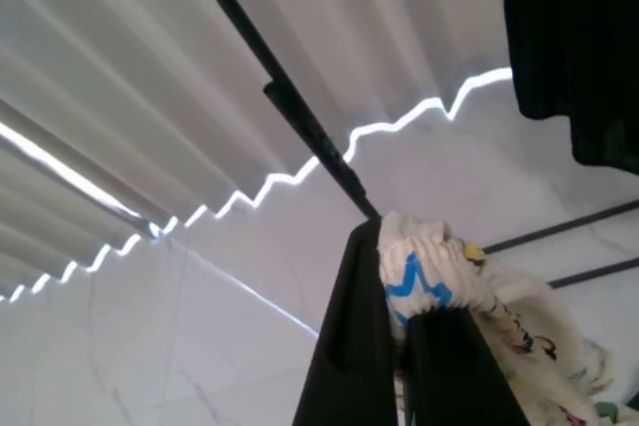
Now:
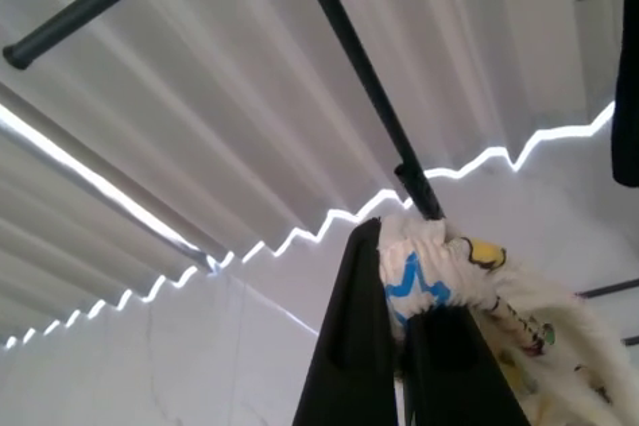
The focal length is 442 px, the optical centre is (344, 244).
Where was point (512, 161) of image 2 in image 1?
[447, 111]
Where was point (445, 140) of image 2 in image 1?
[378, 93]
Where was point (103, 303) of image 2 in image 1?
[47, 277]
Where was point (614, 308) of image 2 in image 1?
[538, 253]
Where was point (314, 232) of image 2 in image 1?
[252, 196]
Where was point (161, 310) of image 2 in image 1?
[103, 281]
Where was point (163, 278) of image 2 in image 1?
[107, 247]
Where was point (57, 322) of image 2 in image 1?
[1, 298]
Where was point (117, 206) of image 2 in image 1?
[44, 170]
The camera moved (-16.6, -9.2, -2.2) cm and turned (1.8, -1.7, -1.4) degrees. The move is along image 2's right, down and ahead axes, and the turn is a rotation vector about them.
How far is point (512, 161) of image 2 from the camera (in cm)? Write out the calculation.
In image 1: (447, 111)
Lens distortion: small
Without the rotation = (447, 111) rotated by (-1.8, 1.7, 1.4) degrees = (463, 128)
Disparity in x = 463 − 512 = -49 px
Pixels from centre = 463 − 344 = 119 px
Depth = (focal length × move right − pixels from centre × move ahead) ÷ disparity = (442 × (-16.6) − 119 × (-2.2)) ÷ (-49) = (-7337.2 − (-261.8)) ÷ (-49) = -7075.4 ÷ (-49) = 144.4 cm
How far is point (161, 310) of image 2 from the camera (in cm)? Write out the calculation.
In image 1: (103, 281)
Lens distortion: small
Without the rotation = (103, 281) rotated by (-1.8, 1.7, 1.4) degrees = (118, 289)
Disparity in x = 118 − 161 = -43 px
Pixels from centre = 118 − 344 = -226 px
Depth = (focal length × move right − pixels from centre × move ahead) ÷ disparity = (442 × (-16.6) − (-226) × (-2.2)) ÷ (-43) = (-7337.2 − 497.2) ÷ (-43) = -7834.4 ÷ (-43) = 182.2 cm
